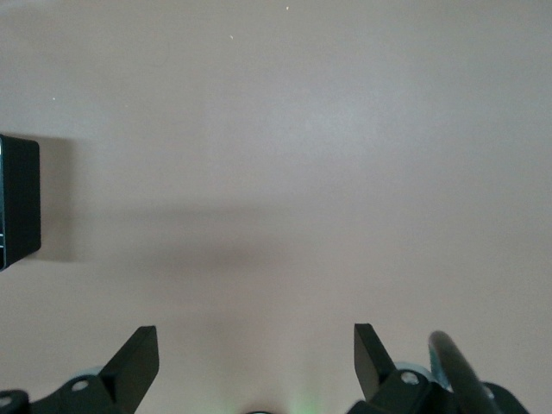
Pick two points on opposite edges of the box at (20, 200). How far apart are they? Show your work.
Actual size ≈ 22.0 cm
Endpoints: (20, 138), (20, 259)
Apparent size = 259 - 138 = 121 px
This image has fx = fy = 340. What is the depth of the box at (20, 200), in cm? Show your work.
Depth = focal length × actual size / apparent size = 340 × 22.0 / 121 = 61.8 cm
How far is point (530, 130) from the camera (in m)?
0.640
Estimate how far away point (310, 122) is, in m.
0.642
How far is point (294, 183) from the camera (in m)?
0.660
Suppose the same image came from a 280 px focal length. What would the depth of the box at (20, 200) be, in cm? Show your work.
Depth = focal length × actual size / apparent size = 280 × 22.0 / 121 = 50.9 cm
